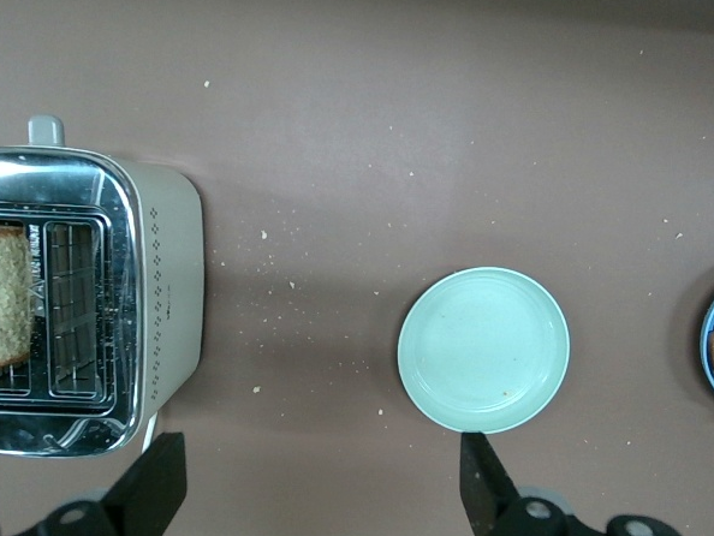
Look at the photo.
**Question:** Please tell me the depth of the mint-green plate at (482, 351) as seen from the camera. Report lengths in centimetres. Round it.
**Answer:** 55 centimetres

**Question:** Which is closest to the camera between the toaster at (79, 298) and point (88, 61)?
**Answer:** the toaster at (79, 298)

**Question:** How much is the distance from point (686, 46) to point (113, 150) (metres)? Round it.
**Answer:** 0.65 metres

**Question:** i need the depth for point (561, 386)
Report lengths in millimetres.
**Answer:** 567 millimetres

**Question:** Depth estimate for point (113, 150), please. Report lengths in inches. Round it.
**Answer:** 20 inches

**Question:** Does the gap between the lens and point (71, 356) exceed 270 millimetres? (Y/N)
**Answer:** Y

